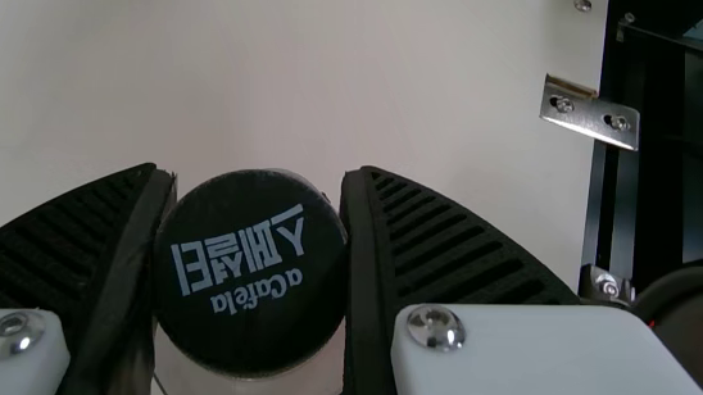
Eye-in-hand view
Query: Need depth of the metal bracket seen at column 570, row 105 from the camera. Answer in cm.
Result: roughly 35.0 centimetres
